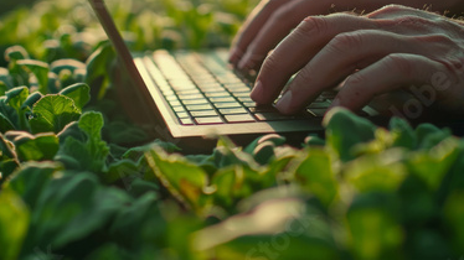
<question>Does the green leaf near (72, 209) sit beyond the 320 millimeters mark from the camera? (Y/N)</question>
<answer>Y.</answer>
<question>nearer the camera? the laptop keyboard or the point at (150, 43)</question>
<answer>The laptop keyboard, by the look of it.</answer>
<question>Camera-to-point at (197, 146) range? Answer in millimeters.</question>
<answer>About 617 millimeters from the camera.</answer>
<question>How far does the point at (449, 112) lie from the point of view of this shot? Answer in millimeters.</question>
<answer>It's roughly 653 millimeters from the lens.</answer>
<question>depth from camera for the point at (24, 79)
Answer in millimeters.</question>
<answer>Close to 791 millimeters.</answer>
